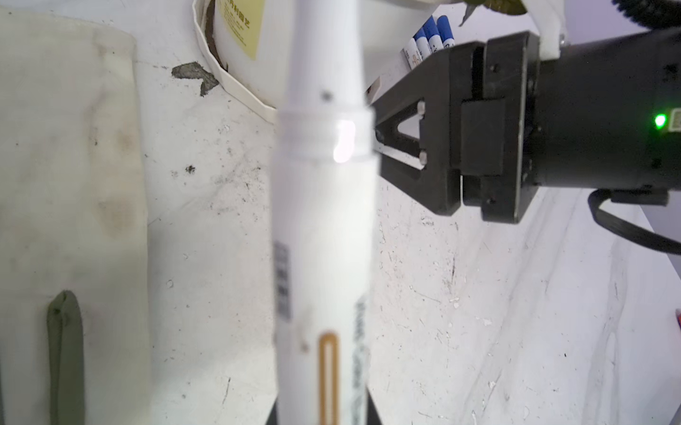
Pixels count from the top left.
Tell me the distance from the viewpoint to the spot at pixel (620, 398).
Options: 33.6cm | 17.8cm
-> 33.6cm
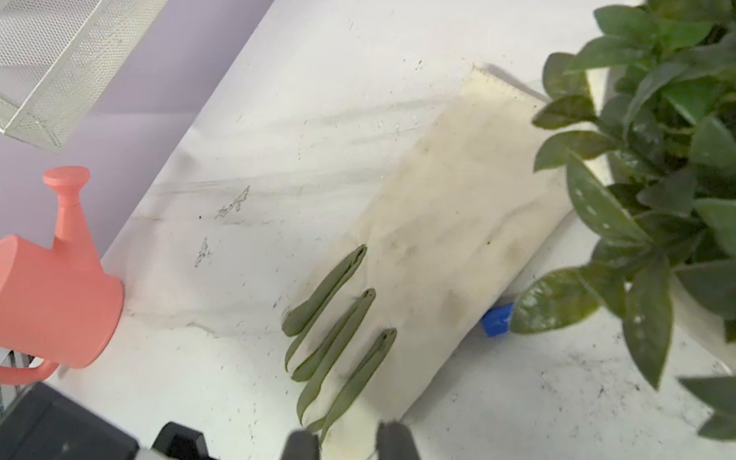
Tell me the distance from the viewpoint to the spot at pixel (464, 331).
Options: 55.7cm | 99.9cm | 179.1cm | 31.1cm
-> 31.1cm
